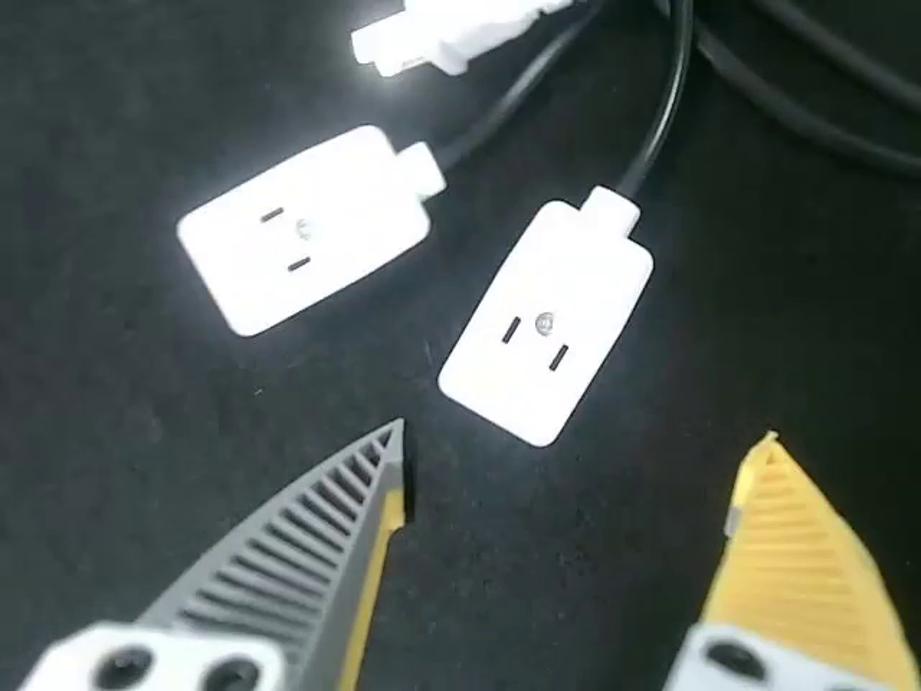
If the screen darkens row by row starting at the bottom, which of the white corded connector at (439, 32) or the plug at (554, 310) goes dark first?

the plug

If the photo is revealed on screen with a downward wipe, which of the white corded connector or the plug shows up first?

the white corded connector

